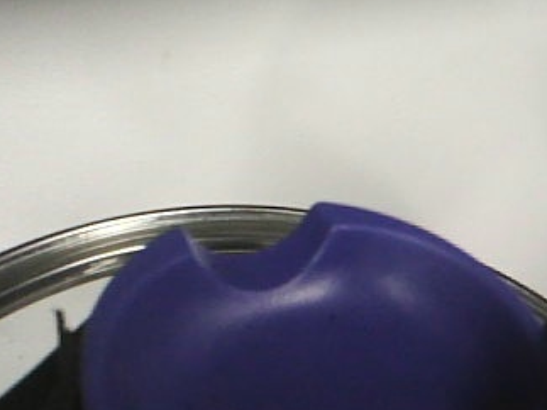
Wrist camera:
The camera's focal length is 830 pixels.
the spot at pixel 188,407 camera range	10.1 cm
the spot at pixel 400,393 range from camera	10.5 cm
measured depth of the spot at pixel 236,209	19.5 cm
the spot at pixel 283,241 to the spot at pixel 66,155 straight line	23.7 cm
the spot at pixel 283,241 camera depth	11.7 cm
